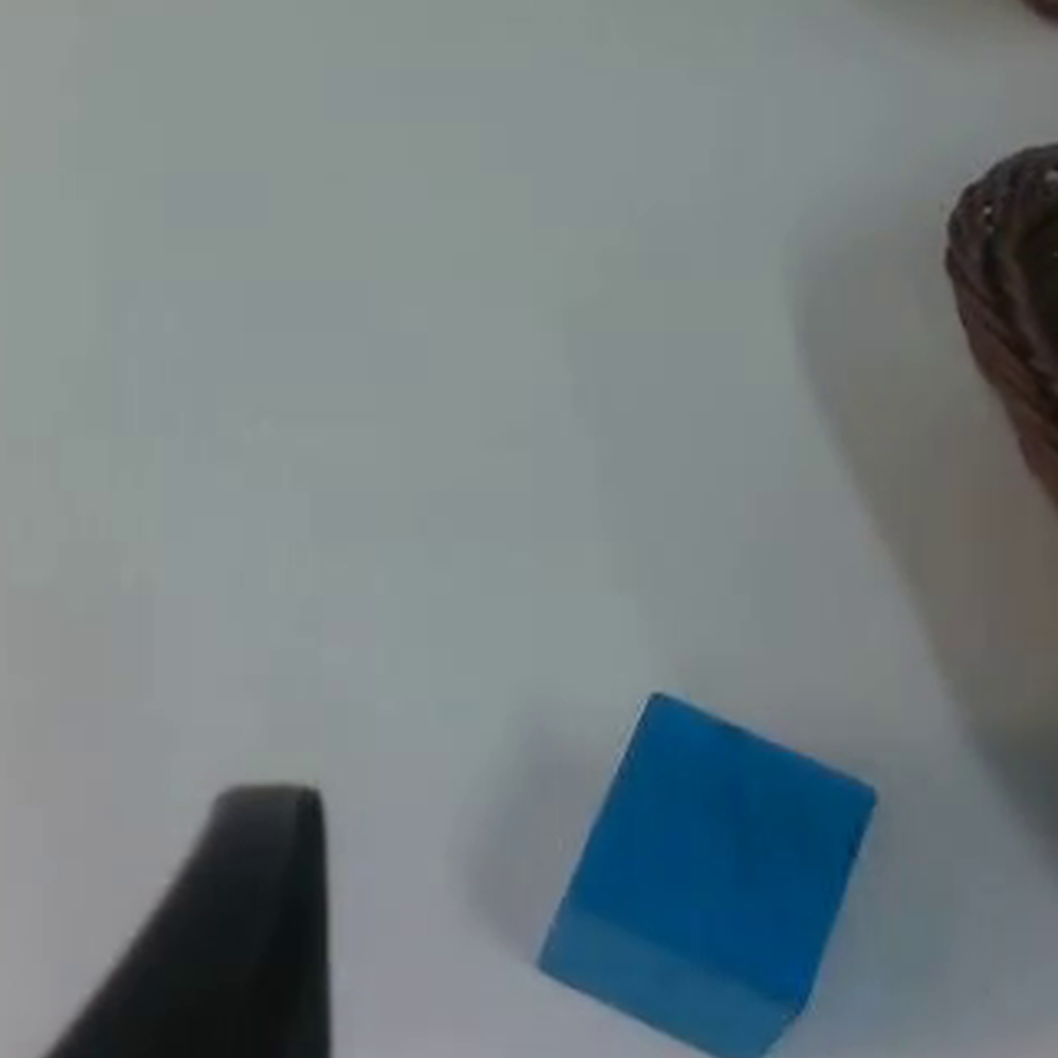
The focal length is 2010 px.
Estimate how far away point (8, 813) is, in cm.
43.8
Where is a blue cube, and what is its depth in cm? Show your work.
Position in the image: (704, 875)
Endpoints: (650, 1023), (775, 743)
Size in pixels = sqrt((775 - 650)**2 + (1023 - 743)**2) = 307 px
True size ~ 6.4 cm
Depth = focal length * true size / size in pixels = 2010 * 6.4 / 307 = 41.9 cm
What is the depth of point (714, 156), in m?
0.55
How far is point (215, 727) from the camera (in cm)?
45.2
